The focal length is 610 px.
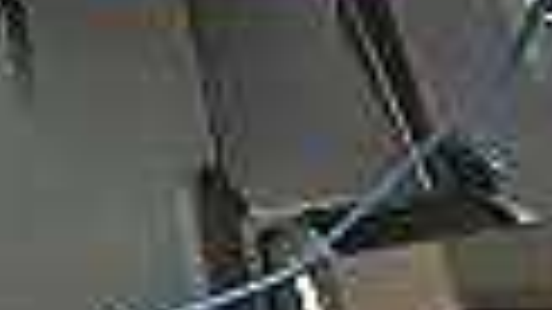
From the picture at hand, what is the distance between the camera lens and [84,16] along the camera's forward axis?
452 mm

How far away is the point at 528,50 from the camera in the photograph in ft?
1.965

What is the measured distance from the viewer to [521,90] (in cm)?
58.4

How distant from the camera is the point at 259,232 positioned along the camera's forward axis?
0.406 metres

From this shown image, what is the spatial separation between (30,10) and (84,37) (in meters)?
0.045

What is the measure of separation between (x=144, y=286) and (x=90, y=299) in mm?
35

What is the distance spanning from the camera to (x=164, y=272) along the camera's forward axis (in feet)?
1.338

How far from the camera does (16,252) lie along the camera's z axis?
38.9 cm

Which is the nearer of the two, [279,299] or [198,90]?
[279,299]

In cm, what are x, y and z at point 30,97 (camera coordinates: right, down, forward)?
(-17.5, -4.1, 42.0)

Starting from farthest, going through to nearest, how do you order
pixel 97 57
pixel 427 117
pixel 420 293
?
pixel 427 117, pixel 97 57, pixel 420 293

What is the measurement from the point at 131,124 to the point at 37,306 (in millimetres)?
139

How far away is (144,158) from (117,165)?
0.020 m

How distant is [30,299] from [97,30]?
0.201m

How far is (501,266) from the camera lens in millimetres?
276

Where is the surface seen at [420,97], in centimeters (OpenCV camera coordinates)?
(12.4, -5.0, 53.9)

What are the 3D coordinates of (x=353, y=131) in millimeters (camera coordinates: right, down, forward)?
(66, -21, 541)

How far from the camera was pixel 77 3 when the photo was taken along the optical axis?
0.454 m

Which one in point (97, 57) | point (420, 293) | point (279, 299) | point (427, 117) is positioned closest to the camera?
point (420, 293)

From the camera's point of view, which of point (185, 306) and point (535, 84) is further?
point (535, 84)

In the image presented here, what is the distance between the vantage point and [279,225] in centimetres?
38.6

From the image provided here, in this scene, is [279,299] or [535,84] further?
[535,84]

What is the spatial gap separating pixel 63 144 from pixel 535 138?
1.347 feet
